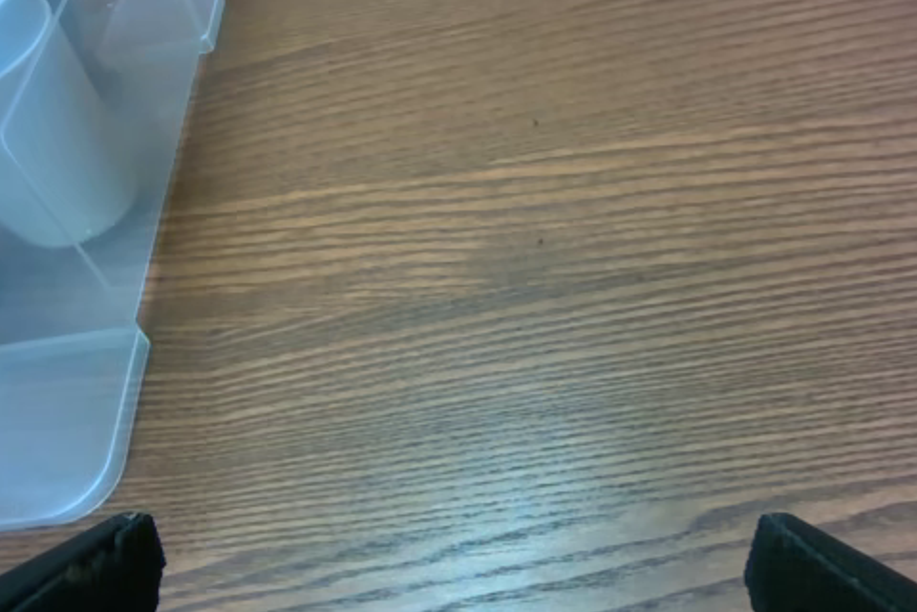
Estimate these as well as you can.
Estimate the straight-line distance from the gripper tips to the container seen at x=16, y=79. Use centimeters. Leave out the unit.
20.6
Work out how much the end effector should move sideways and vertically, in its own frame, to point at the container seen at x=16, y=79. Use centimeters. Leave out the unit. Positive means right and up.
[-13.9, 6.0]
